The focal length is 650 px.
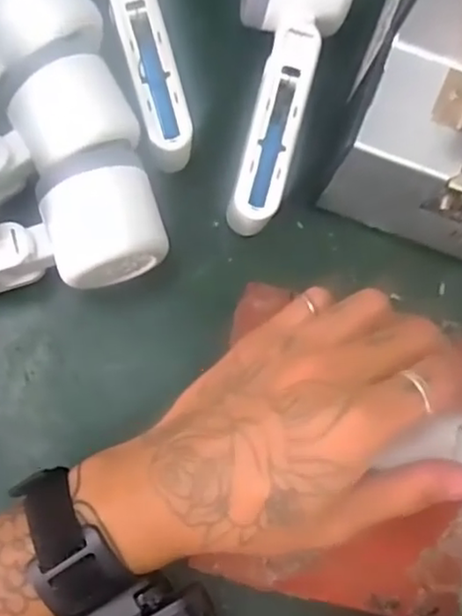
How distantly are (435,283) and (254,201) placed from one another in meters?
0.115

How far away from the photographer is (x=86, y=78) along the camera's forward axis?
32.5cm

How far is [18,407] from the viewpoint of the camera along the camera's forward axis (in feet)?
1.108

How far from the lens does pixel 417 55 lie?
1.027 ft

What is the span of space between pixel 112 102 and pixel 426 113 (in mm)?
150

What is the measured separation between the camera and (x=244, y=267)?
1.221 feet

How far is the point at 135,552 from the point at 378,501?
103 mm

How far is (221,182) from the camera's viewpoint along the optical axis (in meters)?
0.373

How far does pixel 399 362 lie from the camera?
26.9cm

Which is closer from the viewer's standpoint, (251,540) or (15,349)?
(251,540)

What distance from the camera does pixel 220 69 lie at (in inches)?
14.78

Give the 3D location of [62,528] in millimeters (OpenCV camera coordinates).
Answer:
(-68, 89, 249)

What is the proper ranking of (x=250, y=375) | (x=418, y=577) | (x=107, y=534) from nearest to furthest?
(x=107, y=534) < (x=250, y=375) < (x=418, y=577)

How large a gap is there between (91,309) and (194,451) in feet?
0.412

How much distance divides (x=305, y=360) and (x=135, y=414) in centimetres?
12.5

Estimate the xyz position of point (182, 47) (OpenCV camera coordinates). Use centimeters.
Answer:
(-2.8, -14.1, 37.2)

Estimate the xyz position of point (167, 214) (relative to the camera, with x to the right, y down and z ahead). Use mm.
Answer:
(-36, -51, 366)

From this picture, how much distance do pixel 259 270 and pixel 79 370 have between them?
0.115m

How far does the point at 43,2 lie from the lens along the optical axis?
0.330 metres

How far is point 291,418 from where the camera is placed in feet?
0.831

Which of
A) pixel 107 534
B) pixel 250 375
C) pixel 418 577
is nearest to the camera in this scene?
pixel 107 534

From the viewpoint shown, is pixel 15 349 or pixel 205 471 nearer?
pixel 205 471
